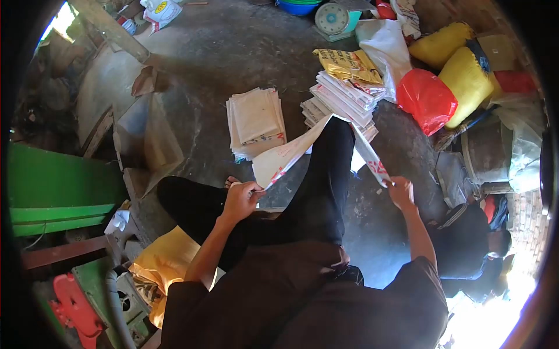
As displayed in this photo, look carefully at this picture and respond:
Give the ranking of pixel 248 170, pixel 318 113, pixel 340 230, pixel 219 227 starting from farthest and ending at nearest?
pixel 248 170, pixel 318 113, pixel 340 230, pixel 219 227

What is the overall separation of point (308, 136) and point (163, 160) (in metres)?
1.077

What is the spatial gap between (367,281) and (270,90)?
135.0 centimetres

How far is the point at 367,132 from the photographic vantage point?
90.7cm

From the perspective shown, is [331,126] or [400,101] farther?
[400,101]

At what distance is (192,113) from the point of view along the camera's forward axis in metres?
1.021

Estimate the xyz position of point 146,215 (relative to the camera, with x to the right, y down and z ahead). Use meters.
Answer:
(-0.936, 0.290, 0.948)

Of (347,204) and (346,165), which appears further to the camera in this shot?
(347,204)

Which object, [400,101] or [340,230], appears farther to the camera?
[400,101]

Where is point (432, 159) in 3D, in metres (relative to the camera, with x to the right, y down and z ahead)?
(1.164, -0.104, 1.022)

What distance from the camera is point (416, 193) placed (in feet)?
3.212

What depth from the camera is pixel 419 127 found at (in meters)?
1.020

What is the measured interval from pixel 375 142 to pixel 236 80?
95.9 centimetres

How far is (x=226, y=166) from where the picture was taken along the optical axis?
3.224 feet

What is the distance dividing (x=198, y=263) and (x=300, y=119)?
877mm

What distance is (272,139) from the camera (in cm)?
91.1

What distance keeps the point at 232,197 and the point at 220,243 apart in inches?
5.00

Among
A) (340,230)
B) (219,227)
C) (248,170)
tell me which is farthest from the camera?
(248,170)

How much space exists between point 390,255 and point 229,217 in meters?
1.089

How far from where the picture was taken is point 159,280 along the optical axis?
46.4 cm

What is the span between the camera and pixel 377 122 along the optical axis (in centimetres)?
99.7

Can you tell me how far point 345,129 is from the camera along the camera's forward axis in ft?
1.604

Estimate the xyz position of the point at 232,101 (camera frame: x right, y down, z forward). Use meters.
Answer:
(-0.280, -0.405, 0.930)
